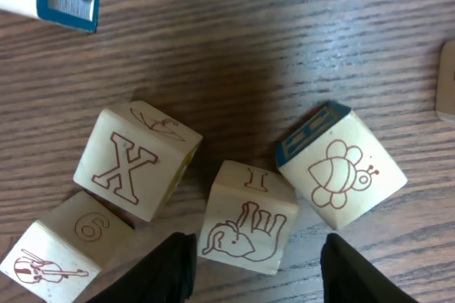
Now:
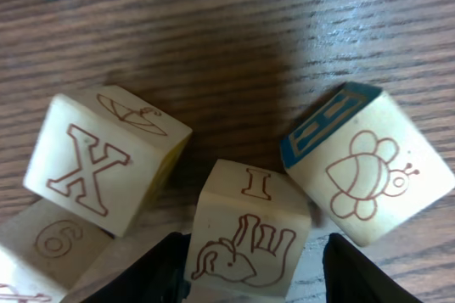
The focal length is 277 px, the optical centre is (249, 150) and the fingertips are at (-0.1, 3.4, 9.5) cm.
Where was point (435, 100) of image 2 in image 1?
[400, 112]
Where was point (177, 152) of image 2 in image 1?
[191, 154]
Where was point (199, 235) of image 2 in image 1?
[210, 218]
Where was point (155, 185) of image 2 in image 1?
[175, 180]
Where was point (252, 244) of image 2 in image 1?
[252, 226]
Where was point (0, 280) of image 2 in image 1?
[47, 258]
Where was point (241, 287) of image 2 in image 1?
[242, 261]
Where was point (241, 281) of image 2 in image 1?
[242, 256]
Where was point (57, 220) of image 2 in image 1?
[89, 212]
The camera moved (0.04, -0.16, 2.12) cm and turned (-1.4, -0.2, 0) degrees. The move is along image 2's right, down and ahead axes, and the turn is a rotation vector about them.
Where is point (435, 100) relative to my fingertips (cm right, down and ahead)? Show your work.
Same point in image 1: (400, 112)
Lens distortion: small
Without the rotation = (400, 112) rotated by (1.4, 0.2, 0) degrees = (402, 105)
Shift in x = 402 - 435 = -33 px
Pixels from centre = 402 - 249 = 153 px
Depth = (focal length × move right - pixels from centre × move ahead) / shift = (277 × 0.04 - 153 × 2.12) / (-33) = (11.08 - 324.36) / (-33) = -313.28 / (-33) = 9.5 cm
Right of the camera = (x - centre x) × depth / focal length = (435 - 249) × 9.5 / 277 = 6.4 cm
Down from the camera = (y - centre y) × depth / focal length = (100 - 150) × 9.5 / 277 = -1.7 cm
Offset = (right, down, depth) - fingertips = (6.4, -1.7, 9.5) - (-0.1, 3.4, 9.5) = (6.5, -5.1, 0.0) cm
If I closed now, would that point be between the fingertips? no
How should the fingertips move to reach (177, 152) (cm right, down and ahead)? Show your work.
Same point in image 1: (191, 154)
Lens distortion: small
Without the rotation = (191, 154) rotated by (1.4, 0.2, 0) degrees = (192, 147)
Shift in x = 192 - 177 = 15 px
Pixels from centre = 192 - 249 = -57 px
Depth = (focal length × move right - pixels from centre × move ahead) / shift = (277 × 0.04 - (-57) × 2.12) / 15 = (11.08 - (-120.84)) / 15 = 131.92 / 15 = 8.8 cm
Right of the camera = (x - centre x) × depth / focal length = (177 - 249) × 8.8 / 277 = -2.3 cm
Down from the camera = (y - centre y) × depth / focal length = (152 - 150) × 8.8 / 277 = 0.1 cm
Offset = (right, down, depth) - fingertips = (-2.3, 0.1, 8.8) - (-0.1, 3.4, 9.5) = (-2.2, -3.3, -0.7) cm
If I closed now, would that point be between the fingertips? no
